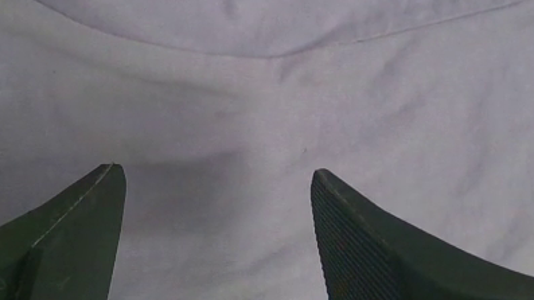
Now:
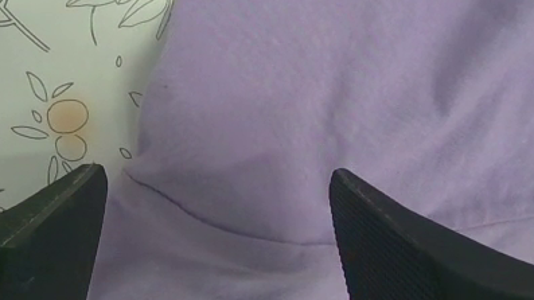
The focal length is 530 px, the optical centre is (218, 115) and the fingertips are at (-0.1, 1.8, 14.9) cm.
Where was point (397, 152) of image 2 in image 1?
out of view
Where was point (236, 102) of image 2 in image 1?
out of view
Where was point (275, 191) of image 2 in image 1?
[171, 5]
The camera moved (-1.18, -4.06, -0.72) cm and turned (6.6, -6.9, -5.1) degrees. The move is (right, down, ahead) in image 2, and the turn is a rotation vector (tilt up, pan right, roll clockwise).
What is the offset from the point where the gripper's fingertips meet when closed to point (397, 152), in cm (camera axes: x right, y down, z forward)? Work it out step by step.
In image 1: out of view, so can't triangulate
Depth ≈ 18.4 cm
Right of the camera = (x − centre x) × depth ÷ focal length = (397 − 218) × 18.4 ÷ 530 = 6.2 cm
Down from the camera = (y − centre y) × depth ÷ focal length = (152 − 115) × 18.4 ÷ 530 = 1.3 cm
Offset = (right, down, depth) − fingertips = (6.2, 1.3, 18.4) − (-0.1, 1.8, 14.9) = (6.3, -0.5, 3.5) cm
Between the fingers? no
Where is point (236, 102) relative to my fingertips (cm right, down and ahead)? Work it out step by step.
In image 1: out of view, so can't triangulate
Depth ≈ 17.5 cm
Right of the camera = (x − centre x) × depth ÷ focal length = (236 − 218) × 17.5 ÷ 530 = 0.6 cm
Down from the camera = (y − centre y) × depth ÷ focal length = (102 − 115) × 17.5 ÷ 530 = -0.4 cm
Offset = (right, down, depth) − fingertips = (0.6, -0.4, 17.5) − (-0.1, 1.8, 14.9) = (0.7, -2.2, 2.6) cm
Between the fingers? no
